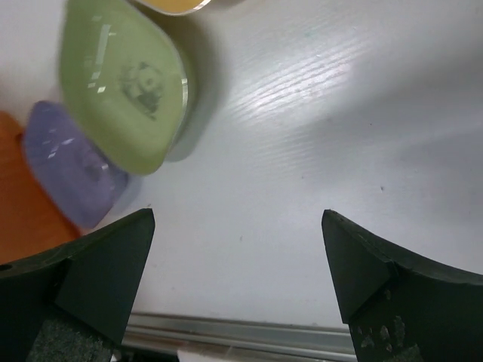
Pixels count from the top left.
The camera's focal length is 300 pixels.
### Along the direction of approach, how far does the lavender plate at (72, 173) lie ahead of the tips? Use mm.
Approx. 179 millimetres

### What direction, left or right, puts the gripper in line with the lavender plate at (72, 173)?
Left

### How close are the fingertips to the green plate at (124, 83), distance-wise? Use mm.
Approx. 219 millimetres

